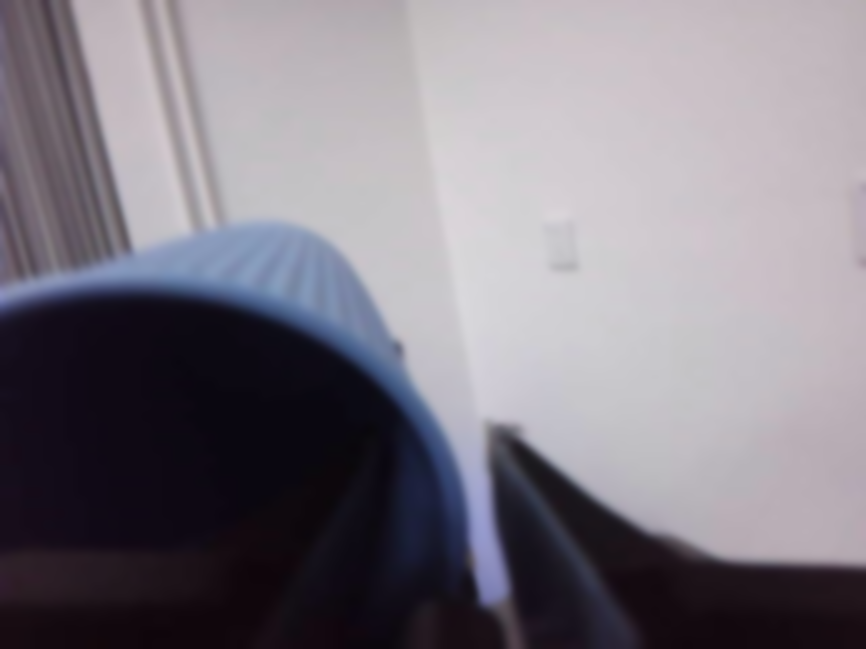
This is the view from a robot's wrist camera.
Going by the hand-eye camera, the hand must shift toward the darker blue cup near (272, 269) up.
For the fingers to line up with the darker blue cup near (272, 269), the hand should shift 1.2in to the left.
